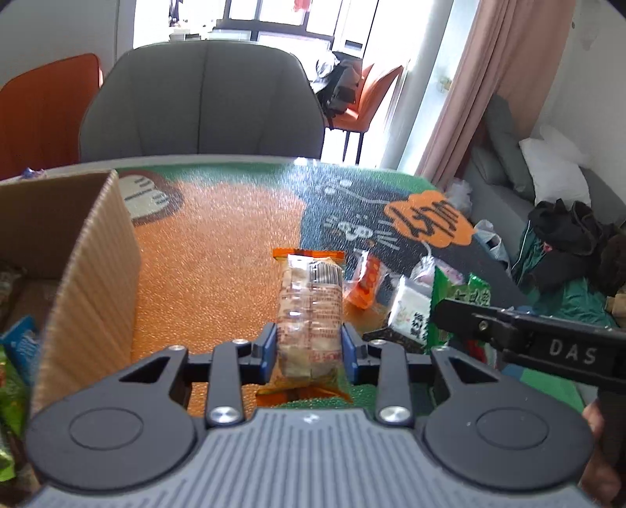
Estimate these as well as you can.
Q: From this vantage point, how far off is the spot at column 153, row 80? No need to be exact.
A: 17 inches
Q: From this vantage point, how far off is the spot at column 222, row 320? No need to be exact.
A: 8 inches
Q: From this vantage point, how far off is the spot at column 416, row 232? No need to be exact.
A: 14 inches
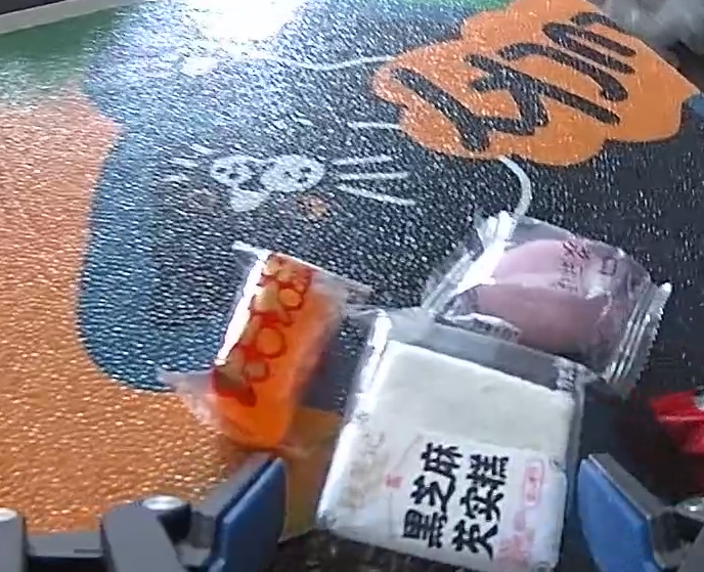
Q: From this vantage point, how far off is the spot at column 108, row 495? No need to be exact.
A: 7 inches
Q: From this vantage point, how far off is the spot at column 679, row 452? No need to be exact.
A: 8 inches
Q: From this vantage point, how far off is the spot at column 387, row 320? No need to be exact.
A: 8 inches
